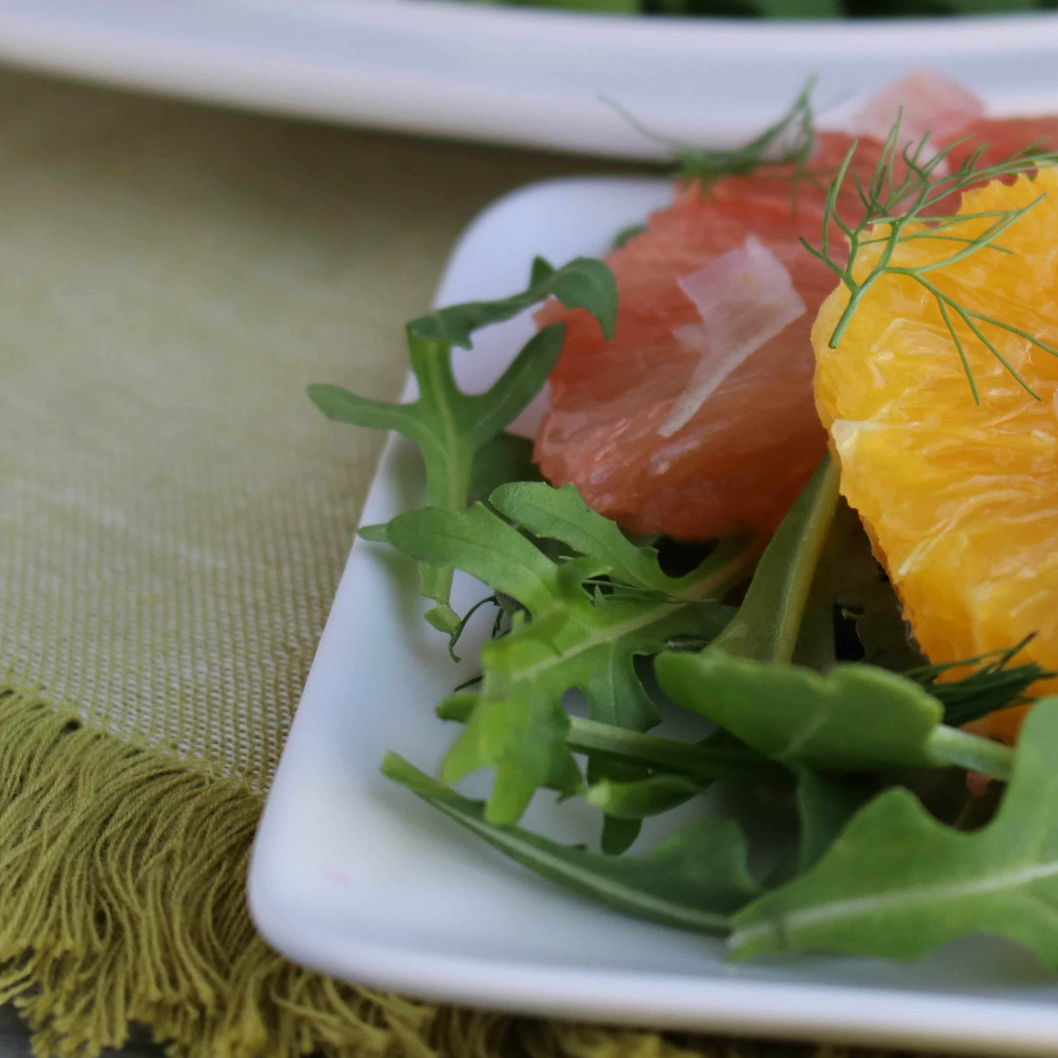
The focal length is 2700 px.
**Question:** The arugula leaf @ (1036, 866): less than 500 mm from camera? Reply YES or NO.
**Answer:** YES

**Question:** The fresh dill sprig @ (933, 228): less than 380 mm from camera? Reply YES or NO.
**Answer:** YES

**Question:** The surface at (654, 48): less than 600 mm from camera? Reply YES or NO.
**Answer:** YES

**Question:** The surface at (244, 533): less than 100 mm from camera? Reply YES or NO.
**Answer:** NO

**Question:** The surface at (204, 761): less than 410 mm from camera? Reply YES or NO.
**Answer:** YES

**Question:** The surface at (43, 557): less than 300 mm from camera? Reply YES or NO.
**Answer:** YES

